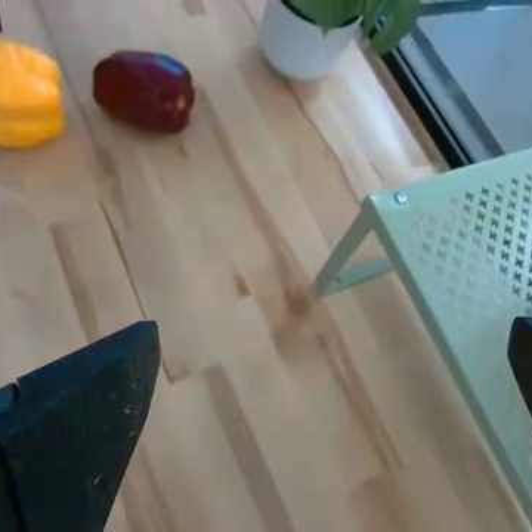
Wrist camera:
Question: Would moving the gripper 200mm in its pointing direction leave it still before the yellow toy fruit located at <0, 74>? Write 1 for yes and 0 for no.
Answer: 1

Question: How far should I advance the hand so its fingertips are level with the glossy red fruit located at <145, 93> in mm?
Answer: 327

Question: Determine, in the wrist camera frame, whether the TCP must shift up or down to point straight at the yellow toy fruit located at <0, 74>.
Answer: up

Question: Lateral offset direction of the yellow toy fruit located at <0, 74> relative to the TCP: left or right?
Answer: left

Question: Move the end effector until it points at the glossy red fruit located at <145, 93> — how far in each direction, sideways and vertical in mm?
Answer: left by 142 / up by 46

